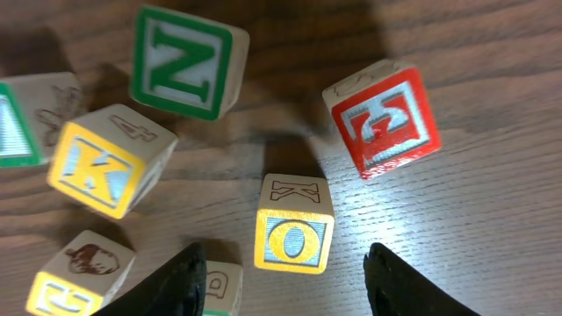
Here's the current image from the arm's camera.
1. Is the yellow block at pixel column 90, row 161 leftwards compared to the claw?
yep
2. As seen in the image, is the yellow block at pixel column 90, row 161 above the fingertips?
yep
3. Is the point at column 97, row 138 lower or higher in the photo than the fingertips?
higher
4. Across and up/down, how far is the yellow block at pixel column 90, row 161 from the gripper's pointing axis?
left by 6.8 cm / up by 2.6 cm
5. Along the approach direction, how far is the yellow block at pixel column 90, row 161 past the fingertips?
around 2.0 cm
